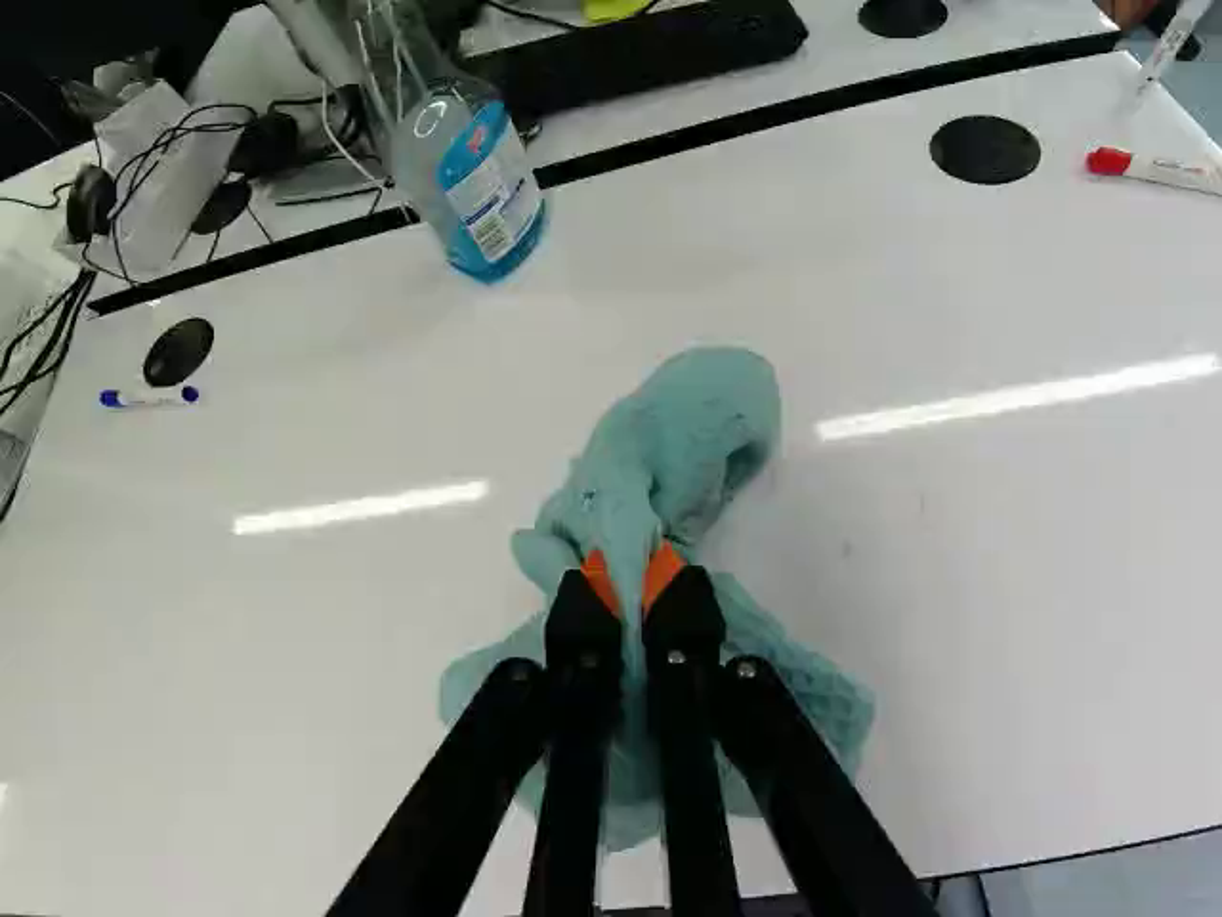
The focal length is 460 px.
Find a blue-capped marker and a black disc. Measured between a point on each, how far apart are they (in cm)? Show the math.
Blue-capped marker: at (151, 400), depth ~ 46.2 cm
Black disc: at (984, 151), depth ~ 39.6 cm
Difference across the image ~ 84.0 cm
Depth difference = 46.2 - 39.6 = 6.6 cm
Straight-line distance = sqrt(difference across the image**2 + depth difference**2) = sqrt(84.0**2 + 6.6**2) = 84.3 cm
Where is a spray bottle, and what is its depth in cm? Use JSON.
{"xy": [493, 182], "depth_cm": 37.8}
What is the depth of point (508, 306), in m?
0.430
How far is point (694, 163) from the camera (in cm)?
45.4
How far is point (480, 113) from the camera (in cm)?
34.7
